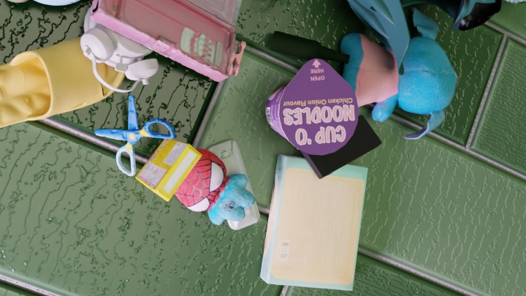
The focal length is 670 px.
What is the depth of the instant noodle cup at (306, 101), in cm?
100.7
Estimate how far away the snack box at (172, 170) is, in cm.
93.1
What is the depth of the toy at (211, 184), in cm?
98.5
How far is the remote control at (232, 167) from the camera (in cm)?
102.2
